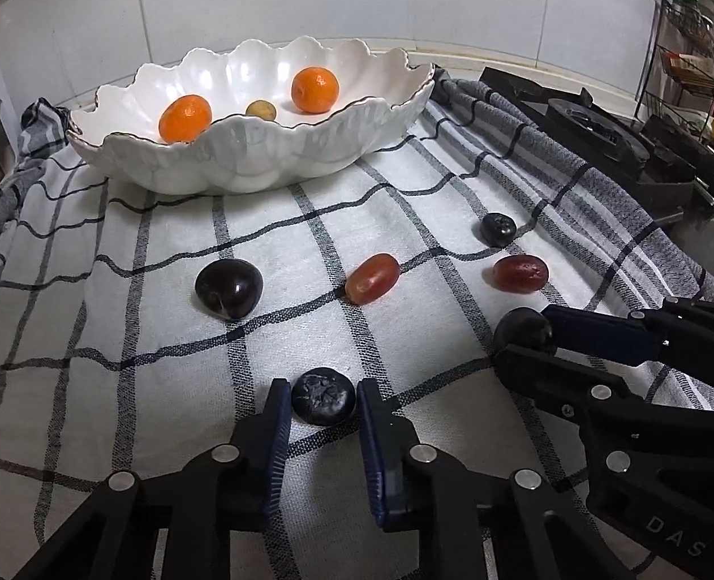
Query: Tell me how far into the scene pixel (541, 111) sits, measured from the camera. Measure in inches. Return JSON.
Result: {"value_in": 11.2}
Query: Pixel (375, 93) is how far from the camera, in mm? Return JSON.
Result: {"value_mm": 282}
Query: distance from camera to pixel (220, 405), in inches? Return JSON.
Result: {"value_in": 4.8}
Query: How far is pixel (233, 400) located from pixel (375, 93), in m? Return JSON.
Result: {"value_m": 0.281}
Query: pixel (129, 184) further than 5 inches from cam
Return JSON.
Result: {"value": true}
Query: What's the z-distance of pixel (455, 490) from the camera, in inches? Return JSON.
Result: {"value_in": 2.6}
